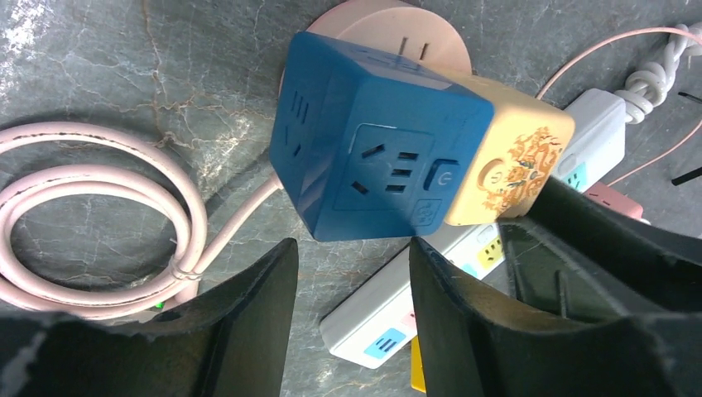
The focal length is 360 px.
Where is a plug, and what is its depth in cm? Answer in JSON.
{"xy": [376, 138], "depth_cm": 10.8}
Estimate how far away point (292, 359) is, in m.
0.318
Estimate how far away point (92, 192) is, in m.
0.161
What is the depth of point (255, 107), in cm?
17.7
